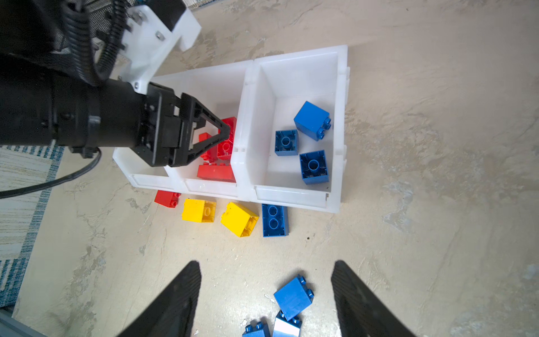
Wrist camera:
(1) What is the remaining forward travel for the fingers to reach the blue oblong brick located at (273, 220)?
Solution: 144 millimeters
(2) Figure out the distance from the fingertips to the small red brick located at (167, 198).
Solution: 305 millimeters
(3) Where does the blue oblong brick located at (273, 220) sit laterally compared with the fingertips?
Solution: 8 millimeters to the right
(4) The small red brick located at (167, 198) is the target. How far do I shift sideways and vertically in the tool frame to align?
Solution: 181 millimeters to the left / 112 millimeters down
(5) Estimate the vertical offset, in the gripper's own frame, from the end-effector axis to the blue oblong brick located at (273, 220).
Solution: 93 millimeters down
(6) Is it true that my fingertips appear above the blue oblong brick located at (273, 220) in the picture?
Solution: no
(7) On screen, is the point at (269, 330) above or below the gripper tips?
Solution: below
